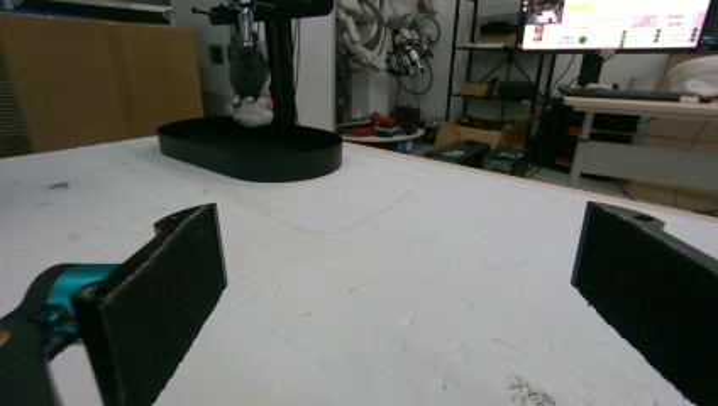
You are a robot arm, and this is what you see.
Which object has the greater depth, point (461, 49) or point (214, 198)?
point (461, 49)
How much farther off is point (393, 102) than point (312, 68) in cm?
109
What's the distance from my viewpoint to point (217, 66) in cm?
202
